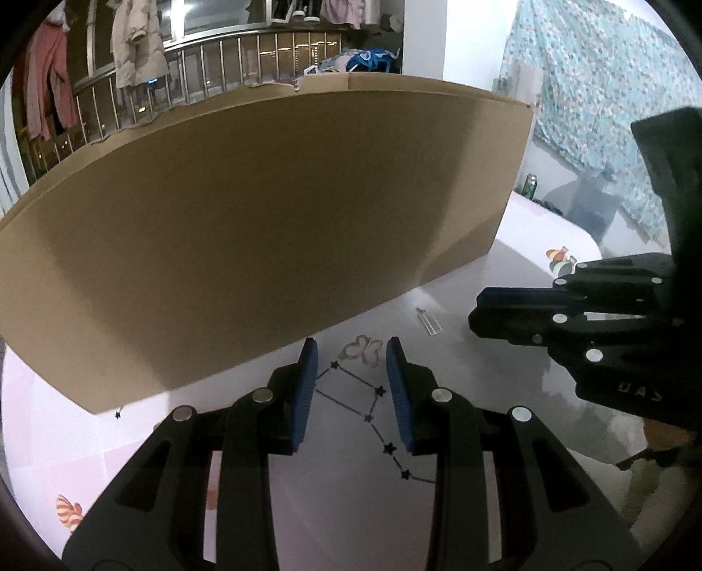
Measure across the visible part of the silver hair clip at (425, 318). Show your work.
Real size ~ 1.8 cm
Edge pixels: (417, 307), (437, 334)
Apparent size = sqrt((437 - 417)**2 + (334 - 307)**2) = 34 px
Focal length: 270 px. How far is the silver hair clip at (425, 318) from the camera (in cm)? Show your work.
Depth = focal length * real size / apparent size = 270 * 1.8 / 34 = 14.3 cm
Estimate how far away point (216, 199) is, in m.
0.068
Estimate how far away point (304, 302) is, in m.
0.114
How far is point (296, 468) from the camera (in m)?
0.087
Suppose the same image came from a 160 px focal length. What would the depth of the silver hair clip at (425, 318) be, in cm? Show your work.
Depth = focal length * real size / apparent size = 160 * 1.8 / 34 = 8.5 cm
